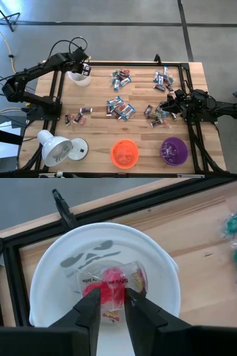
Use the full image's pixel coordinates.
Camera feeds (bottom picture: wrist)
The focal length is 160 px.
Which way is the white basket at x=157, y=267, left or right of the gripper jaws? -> Right
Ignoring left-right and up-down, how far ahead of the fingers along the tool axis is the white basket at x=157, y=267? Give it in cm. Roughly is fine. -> Around 7 centimetres
